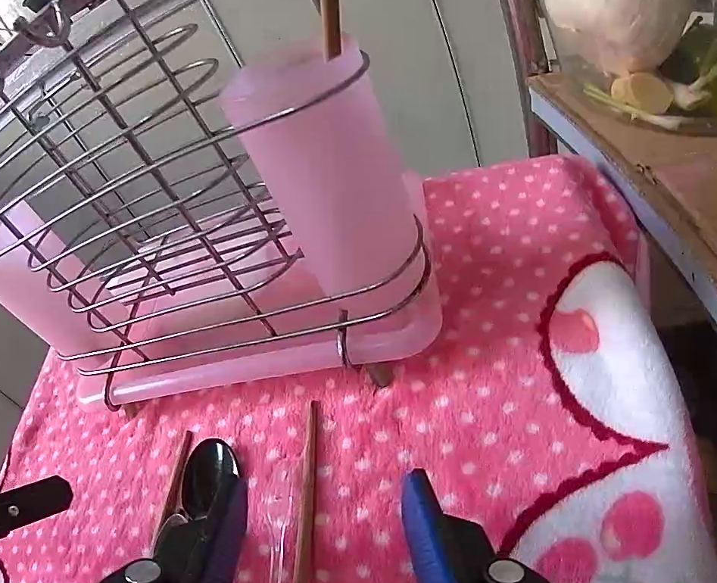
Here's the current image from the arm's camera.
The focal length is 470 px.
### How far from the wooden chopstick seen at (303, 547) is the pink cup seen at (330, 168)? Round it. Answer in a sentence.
Measured in 3D, the distance from the pink cup seen at (330, 168) to the wooden chopstick seen at (303, 547) is 17 cm.

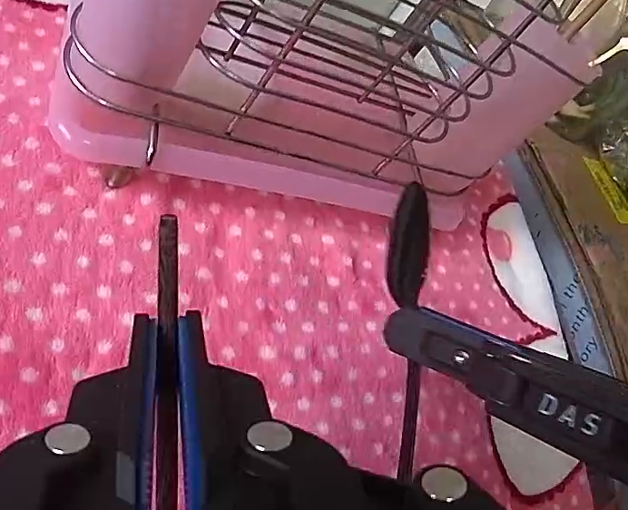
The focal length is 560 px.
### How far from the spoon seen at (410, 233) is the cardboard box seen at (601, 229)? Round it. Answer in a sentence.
Measured in 3D, the distance from the cardboard box seen at (601, 229) to the spoon seen at (410, 233) is 37 cm.

